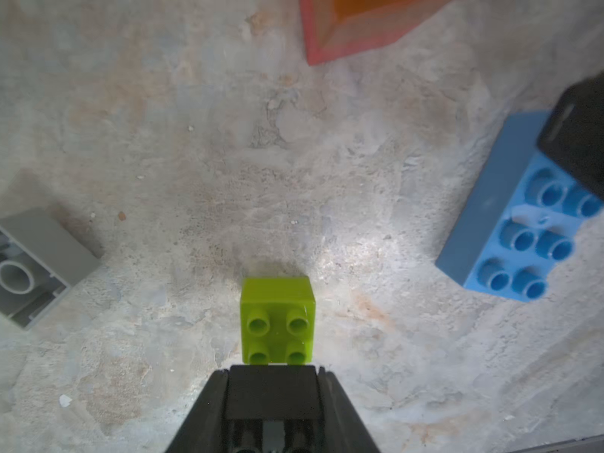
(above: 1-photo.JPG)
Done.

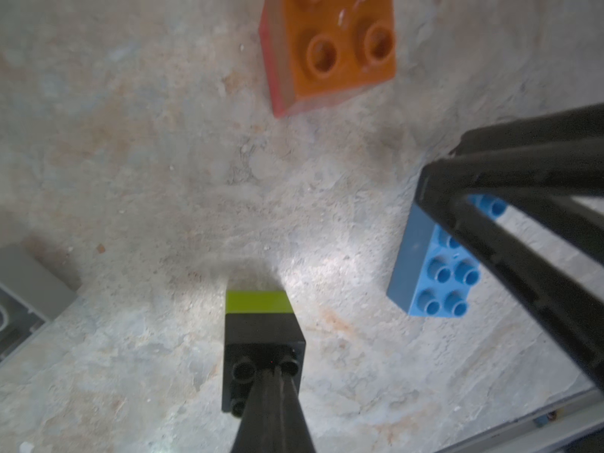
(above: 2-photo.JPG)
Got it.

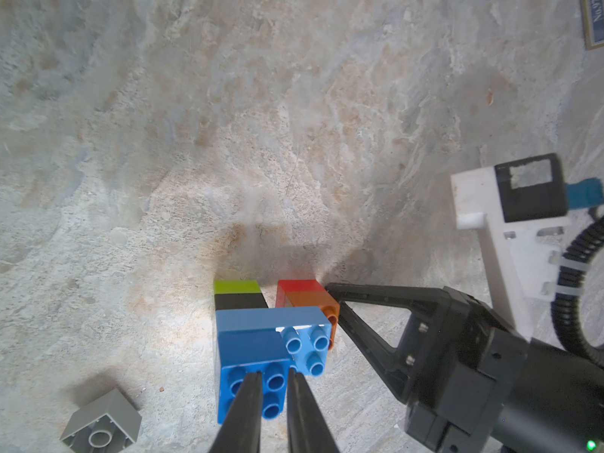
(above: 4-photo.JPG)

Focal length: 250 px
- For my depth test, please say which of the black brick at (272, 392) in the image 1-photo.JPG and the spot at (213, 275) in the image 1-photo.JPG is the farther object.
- The spot at (213, 275) in the image 1-photo.JPG, by depth.
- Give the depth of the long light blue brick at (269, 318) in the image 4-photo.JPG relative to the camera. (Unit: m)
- Looks like 0.135 m.
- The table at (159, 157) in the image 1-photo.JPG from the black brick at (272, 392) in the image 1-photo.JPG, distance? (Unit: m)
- Somewhere around 0.088 m.
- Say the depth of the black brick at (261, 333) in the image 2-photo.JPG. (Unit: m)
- About 0.093 m from the camera.
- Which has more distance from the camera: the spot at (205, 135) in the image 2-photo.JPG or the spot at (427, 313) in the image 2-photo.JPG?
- I think the spot at (427, 313) in the image 2-photo.JPG.
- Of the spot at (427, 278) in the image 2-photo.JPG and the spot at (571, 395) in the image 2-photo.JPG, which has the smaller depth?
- The spot at (427, 278) in the image 2-photo.JPG, by the look of it.
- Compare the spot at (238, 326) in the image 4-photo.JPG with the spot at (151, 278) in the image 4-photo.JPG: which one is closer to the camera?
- The spot at (238, 326) in the image 4-photo.JPG.
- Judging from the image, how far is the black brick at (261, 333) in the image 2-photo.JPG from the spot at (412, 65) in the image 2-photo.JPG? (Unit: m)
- Somewhere around 0.120 m.
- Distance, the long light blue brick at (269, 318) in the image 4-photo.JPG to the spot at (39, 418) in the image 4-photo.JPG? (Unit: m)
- Close to 0.172 m.
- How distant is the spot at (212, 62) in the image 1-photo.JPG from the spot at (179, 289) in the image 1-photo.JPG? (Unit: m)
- It comes to 0.088 m.
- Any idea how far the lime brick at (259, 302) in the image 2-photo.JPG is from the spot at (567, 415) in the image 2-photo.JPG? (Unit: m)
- Looks like 0.278 m.
